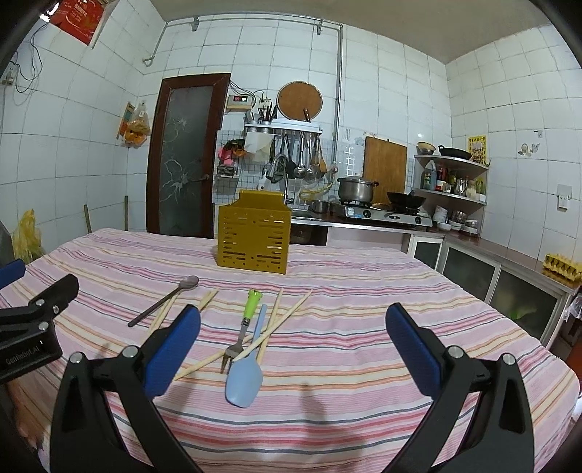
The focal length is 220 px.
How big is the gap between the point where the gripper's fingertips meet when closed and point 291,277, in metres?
0.32

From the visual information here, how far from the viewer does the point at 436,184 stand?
5.427ft

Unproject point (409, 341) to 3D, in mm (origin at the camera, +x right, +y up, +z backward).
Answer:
(49, -43, -77)

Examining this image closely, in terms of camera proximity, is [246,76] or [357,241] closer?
[357,241]

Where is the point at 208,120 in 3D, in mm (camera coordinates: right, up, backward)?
(-670, 966, -1550)

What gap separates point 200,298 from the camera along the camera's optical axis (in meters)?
0.32

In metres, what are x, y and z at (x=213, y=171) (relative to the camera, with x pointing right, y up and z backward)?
(-0.621, 0.540, -1.660)

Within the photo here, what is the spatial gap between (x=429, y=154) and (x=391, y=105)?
0.57 m

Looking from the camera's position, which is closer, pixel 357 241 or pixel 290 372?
pixel 290 372

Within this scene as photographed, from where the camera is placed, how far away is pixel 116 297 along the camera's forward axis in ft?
0.87

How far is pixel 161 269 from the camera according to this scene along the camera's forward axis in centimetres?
39.9

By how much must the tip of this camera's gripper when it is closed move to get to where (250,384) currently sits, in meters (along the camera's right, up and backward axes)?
(-0.038, -0.094, -0.039)

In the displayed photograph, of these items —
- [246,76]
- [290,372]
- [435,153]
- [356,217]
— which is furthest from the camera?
[435,153]

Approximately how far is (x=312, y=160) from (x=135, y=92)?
69.08 inches

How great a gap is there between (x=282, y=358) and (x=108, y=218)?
1.89m

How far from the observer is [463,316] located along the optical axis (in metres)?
0.28

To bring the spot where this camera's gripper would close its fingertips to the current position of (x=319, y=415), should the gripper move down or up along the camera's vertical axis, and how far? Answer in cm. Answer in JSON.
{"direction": "down", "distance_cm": 11.1}

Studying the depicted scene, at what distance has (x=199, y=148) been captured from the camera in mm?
1610

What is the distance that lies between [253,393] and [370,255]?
521mm

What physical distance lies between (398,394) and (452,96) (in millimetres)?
2818

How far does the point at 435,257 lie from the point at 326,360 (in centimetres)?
155.6

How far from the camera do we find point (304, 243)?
4.493 feet

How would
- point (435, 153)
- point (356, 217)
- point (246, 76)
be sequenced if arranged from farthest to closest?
point (435, 153)
point (246, 76)
point (356, 217)

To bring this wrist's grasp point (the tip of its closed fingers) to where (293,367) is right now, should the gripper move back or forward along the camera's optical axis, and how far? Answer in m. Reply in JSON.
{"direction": "forward", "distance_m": 0.076}

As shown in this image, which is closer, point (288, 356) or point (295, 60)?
point (288, 356)

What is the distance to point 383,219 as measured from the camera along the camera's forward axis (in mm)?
1344

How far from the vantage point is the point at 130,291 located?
0.29 metres
